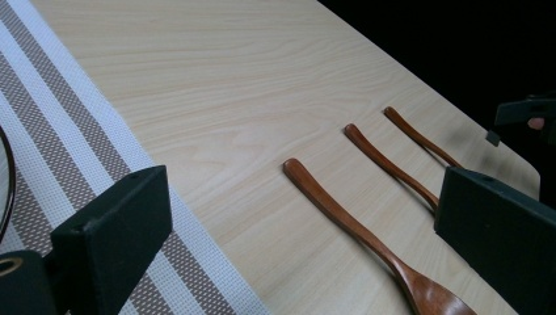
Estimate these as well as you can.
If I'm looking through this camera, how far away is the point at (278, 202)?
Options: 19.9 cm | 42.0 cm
19.9 cm
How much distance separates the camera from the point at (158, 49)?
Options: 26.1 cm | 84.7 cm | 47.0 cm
26.1 cm
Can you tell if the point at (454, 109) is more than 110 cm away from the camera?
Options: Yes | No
No
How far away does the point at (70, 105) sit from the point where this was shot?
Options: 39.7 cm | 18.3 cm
18.3 cm
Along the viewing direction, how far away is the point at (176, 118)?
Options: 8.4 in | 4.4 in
8.4 in
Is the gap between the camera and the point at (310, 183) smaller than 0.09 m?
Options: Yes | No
No
